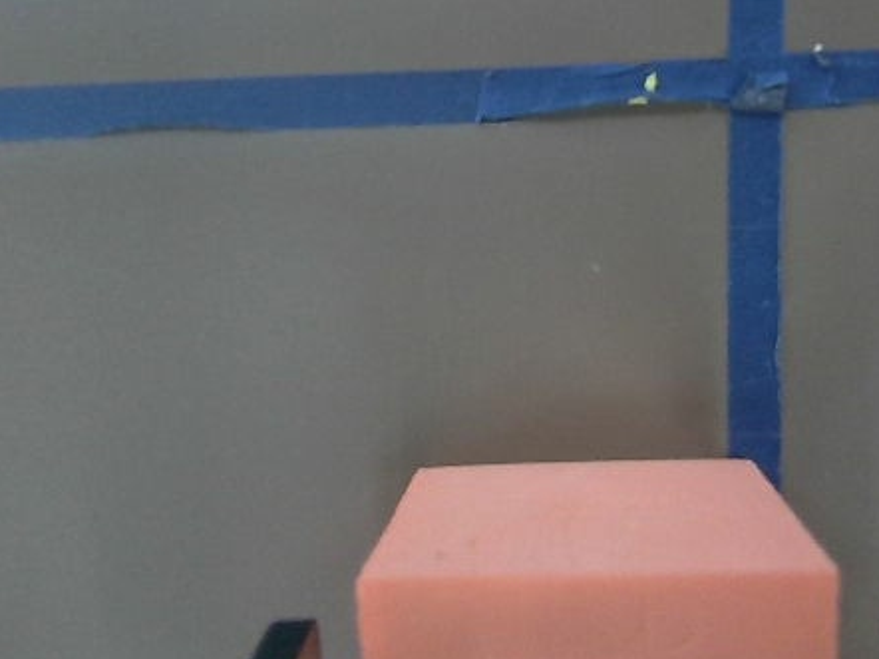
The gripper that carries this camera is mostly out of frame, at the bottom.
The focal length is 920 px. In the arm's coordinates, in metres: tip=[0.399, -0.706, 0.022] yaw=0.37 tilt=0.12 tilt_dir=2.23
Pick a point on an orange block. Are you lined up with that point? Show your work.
Orange block: at (623, 618)
Going straight down, the gripper lands at: (596, 636)
Gap right in the picture ≈ 0.003 m
Gap up in the picture ≈ 0.018 m
Picture right, in the arm's axes = (cos(yaw), sin(yaw)) = (cos(0.37), sin(0.37)) = (0.932, 0.362)
Picture up, in the arm's axes = (-sin(yaw), cos(yaw)) = (-0.362, 0.932)
Move = gap right * picture right + gap up * picture up = 0.003 * (0.932, 0.362) + 0.018 * (-0.362, 0.932) = (-0.004, 0.018) m
New position = tip + move = (0.399, -0.706) + (-0.004, 0.018) = (0.395, -0.688) m
Length of the move = sqrt((-0.004)^2 + 0.018^2) = 0.018 m
Lined up (within 0.02 m)? 0.018 < 0.02, so yes
